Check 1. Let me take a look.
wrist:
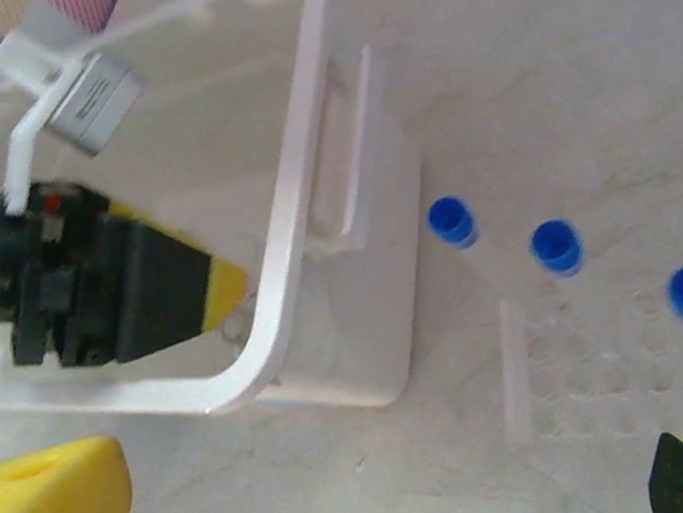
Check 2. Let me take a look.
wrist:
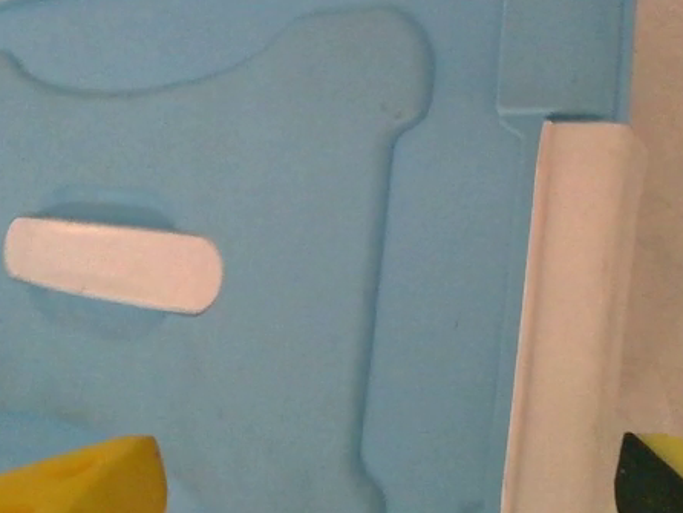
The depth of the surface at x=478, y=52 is 14.8 centimeters.
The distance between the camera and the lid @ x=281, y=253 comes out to 17.5 centimeters.
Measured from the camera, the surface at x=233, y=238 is 18.5 centimeters away.
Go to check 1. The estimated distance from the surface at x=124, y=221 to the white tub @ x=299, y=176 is 7.4 centimeters.
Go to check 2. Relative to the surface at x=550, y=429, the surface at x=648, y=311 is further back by 14.9 centimeters.
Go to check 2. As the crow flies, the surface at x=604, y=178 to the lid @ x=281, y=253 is 9.0 centimeters.
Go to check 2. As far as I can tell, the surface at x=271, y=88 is 18.1 centimeters from the camera.
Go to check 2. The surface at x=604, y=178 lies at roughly 12.7 centimeters from the camera.
